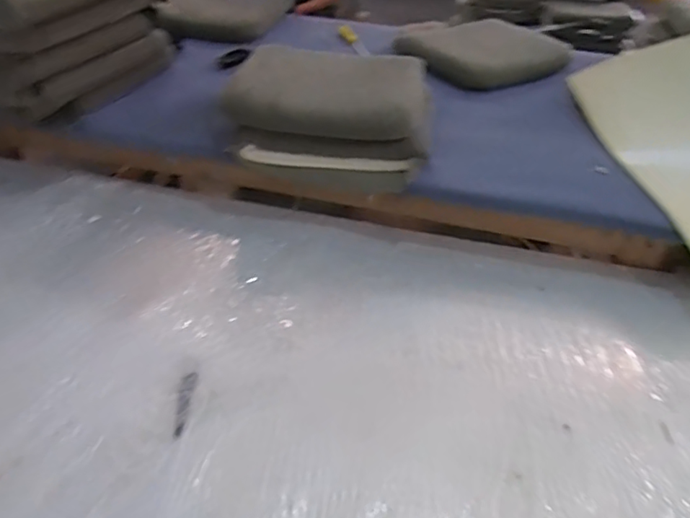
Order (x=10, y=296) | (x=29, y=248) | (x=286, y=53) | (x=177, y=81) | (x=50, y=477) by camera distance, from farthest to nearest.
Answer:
(x=177, y=81) > (x=286, y=53) > (x=29, y=248) > (x=10, y=296) > (x=50, y=477)

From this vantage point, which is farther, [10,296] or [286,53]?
[286,53]

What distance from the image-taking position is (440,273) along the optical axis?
45.95 inches

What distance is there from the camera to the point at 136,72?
1441 millimetres

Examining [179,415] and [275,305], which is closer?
[179,415]

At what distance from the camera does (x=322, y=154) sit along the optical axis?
1219mm

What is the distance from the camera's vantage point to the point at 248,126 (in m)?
1.249

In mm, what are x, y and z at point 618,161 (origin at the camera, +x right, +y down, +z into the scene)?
(624, -222, 1253)

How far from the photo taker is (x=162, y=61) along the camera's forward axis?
1.485 meters

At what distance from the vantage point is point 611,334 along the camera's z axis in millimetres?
1057

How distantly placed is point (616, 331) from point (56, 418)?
1014 millimetres

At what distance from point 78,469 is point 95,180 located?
2.633 ft

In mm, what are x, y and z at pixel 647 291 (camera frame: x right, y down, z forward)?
(626, 66, 1142)

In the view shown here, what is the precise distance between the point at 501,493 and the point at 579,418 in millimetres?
202

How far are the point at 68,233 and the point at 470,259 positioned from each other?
35.32 inches

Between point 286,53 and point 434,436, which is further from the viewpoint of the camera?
point 286,53

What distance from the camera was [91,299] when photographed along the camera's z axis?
1069 mm

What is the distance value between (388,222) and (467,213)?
186 millimetres

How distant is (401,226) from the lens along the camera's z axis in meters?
1.324

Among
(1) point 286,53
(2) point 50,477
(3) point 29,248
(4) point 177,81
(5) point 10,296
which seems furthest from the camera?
(4) point 177,81

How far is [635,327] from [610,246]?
0.215 meters

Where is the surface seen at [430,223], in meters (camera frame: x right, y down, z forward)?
(0.204, -0.085, 1.304)

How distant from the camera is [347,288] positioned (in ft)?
3.642
